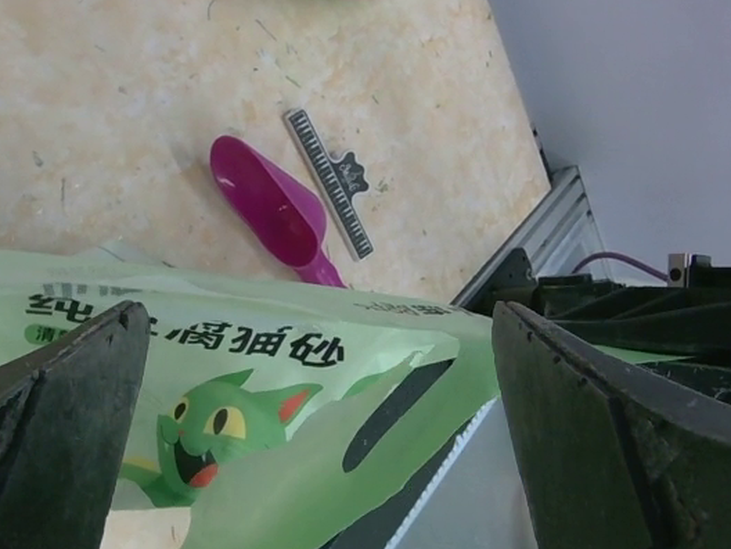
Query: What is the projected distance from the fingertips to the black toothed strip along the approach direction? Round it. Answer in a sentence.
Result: Measured along the approach axis, the fingertips are short of the black toothed strip by 31 centimeters.
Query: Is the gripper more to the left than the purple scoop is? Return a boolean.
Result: false
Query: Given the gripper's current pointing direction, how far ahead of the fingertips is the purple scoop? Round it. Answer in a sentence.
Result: The gripper's remaining advance to be level with the purple scoop is 23 centimeters.
